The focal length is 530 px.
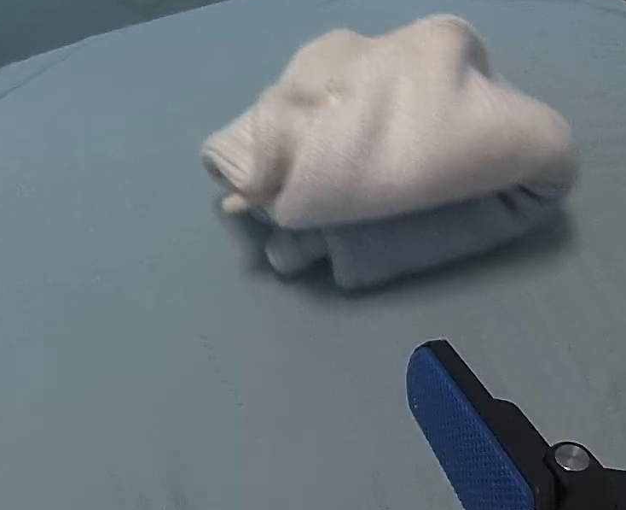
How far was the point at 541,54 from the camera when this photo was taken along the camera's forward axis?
680 millimetres

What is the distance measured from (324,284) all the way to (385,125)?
0.155 metres

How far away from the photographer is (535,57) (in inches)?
26.56

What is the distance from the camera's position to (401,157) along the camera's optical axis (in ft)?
1.147

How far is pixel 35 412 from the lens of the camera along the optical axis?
14.81 inches

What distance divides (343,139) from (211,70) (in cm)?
44.0

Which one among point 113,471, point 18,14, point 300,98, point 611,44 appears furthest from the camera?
point 18,14

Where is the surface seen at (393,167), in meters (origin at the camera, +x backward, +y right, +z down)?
(-0.350, 0.055, -0.057)

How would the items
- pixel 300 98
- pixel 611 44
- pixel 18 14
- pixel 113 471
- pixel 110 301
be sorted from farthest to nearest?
pixel 18 14 → pixel 611 44 → pixel 110 301 → pixel 300 98 → pixel 113 471

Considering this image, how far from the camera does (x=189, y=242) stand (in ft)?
1.621

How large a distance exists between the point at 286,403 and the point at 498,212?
22.2 cm

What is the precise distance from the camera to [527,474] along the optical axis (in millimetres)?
77

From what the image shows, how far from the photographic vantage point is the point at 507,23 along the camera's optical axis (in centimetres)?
74.8

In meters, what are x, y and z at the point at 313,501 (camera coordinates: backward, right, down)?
(-0.331, 0.008, 0.167)

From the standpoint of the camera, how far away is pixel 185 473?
13.61 inches

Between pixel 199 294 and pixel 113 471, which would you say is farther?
pixel 199 294

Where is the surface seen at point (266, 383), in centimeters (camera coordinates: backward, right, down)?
(-39.2, -3.2, 9.8)

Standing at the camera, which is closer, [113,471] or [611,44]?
[113,471]

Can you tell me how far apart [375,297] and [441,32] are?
0.216 meters

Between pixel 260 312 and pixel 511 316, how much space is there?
0.210m

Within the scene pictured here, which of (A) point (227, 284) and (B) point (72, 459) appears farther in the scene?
(A) point (227, 284)

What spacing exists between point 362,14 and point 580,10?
16.02 inches

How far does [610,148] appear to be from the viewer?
538 millimetres
